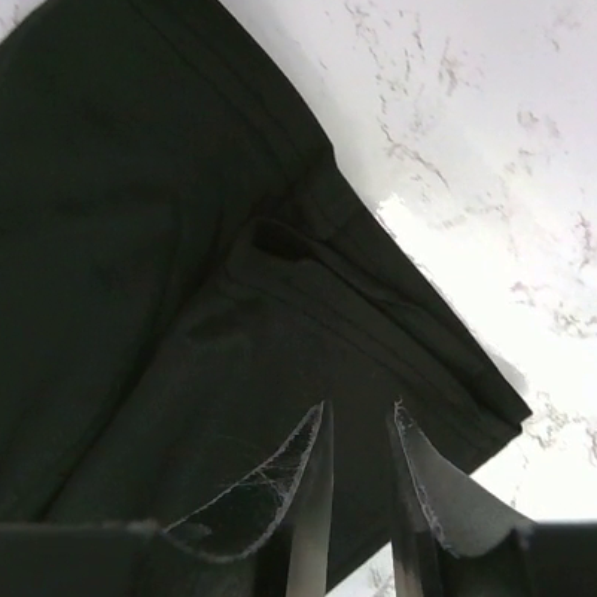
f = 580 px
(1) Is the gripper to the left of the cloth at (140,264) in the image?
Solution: no
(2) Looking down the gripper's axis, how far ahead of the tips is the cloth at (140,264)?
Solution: I'd say 2.5 inches.
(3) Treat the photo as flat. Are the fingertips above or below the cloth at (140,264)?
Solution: In the photo, the fingertips are below the cloth at (140,264).
